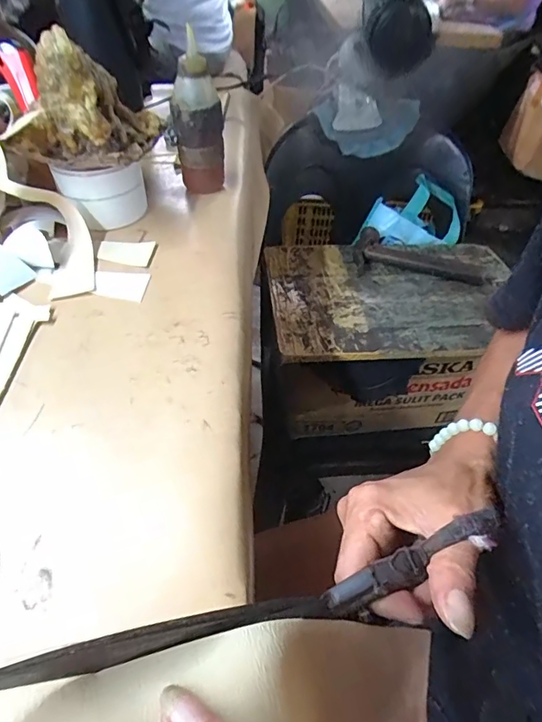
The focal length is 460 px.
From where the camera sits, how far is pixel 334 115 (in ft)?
2.528

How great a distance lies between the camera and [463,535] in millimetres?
202

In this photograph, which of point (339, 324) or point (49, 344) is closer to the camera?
point (49, 344)

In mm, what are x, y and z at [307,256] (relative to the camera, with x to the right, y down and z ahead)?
(58, -168, 733)

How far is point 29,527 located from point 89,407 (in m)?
0.085

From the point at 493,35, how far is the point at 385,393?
165.1cm

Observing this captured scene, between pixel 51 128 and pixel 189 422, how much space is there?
0.947 ft

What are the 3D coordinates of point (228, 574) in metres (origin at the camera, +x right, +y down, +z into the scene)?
(-0.022, 0.111, 0.238)

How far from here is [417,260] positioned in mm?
712

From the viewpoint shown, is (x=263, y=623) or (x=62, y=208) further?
(x=62, y=208)

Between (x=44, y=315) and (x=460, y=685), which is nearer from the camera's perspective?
(x=460, y=685)

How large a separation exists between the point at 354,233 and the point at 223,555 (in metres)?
0.689

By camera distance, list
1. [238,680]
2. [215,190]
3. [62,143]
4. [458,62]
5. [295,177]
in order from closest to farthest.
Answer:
[238,680], [62,143], [215,190], [295,177], [458,62]

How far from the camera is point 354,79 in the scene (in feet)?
2.420

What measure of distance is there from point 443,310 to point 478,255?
0.604 feet

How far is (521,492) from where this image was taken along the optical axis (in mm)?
222

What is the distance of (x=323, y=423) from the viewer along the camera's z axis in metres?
0.710

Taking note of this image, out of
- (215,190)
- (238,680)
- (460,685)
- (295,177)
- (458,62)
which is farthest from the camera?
(458,62)

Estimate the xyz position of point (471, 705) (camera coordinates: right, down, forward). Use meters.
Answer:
(0.123, 0.212, 0.282)

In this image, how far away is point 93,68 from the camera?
389mm

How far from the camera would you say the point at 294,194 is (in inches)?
31.12

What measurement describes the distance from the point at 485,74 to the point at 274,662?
196.2cm

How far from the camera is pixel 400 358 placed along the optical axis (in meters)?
0.568
